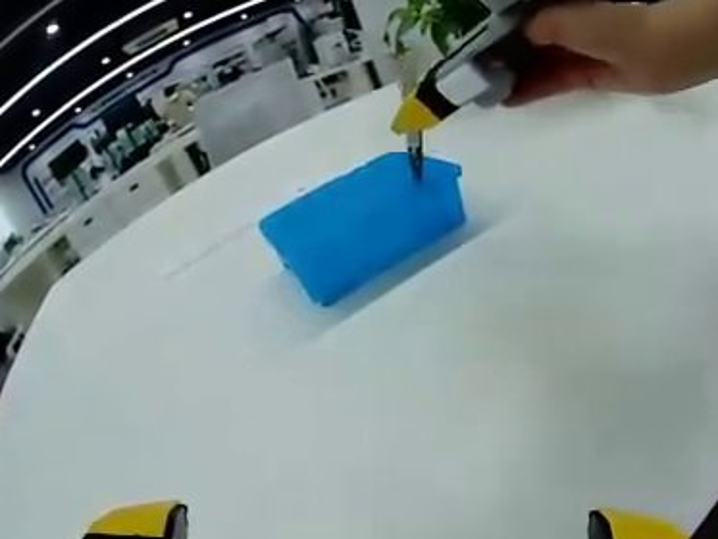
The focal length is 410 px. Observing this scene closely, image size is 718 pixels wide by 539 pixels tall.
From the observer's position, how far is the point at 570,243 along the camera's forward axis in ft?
0.955

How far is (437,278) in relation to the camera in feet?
1.036

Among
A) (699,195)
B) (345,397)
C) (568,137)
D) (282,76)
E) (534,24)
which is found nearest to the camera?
(534,24)

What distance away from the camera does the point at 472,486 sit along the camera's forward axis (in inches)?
6.79

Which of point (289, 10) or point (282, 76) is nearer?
point (282, 76)

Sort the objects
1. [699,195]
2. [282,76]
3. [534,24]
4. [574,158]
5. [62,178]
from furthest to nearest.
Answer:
[62,178], [282,76], [574,158], [699,195], [534,24]

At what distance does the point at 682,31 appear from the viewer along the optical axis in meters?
0.127

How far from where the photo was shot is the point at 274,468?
22.3cm

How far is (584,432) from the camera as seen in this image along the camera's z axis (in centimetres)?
17.0

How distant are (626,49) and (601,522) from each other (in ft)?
0.707

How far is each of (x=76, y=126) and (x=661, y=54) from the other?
222.24 inches

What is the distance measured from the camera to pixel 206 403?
294 millimetres

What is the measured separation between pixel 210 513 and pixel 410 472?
132mm

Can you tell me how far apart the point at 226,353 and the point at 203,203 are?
0.537 m

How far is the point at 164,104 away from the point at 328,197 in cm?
504.0

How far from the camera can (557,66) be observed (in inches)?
8.50

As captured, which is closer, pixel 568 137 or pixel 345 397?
pixel 345 397

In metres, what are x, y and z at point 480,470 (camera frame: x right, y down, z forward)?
(0.060, 0.100, 0.178)

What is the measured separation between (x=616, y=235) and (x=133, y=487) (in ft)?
1.420

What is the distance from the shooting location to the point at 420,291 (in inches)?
12.20

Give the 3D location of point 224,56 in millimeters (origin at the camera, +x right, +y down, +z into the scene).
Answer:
(-1695, -2666, 4348)

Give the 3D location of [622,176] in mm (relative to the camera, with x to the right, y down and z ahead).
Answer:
(266, -103, 345)

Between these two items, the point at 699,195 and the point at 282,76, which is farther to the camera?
the point at 282,76
